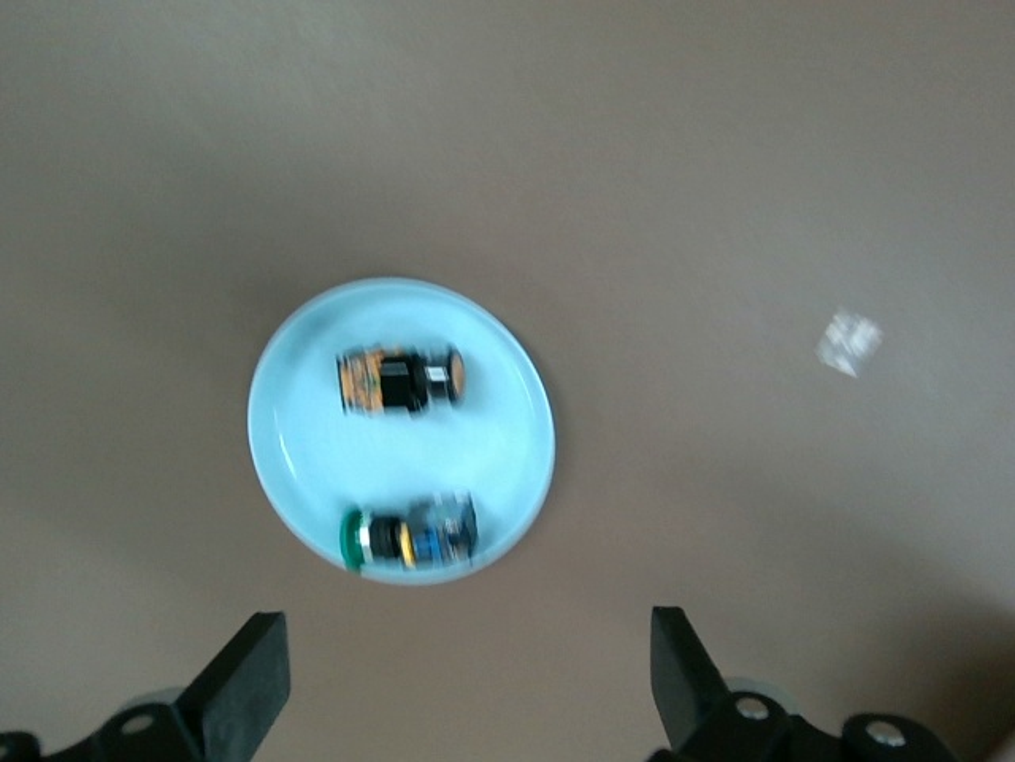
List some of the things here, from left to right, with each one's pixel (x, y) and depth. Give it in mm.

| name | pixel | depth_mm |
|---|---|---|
| light blue plate | [313, 461] | 388 |
| black and orange bottle | [378, 380] | 346 |
| bottle with green cap | [440, 529] | 357 |
| clear plastic piece | [849, 340] | 348 |

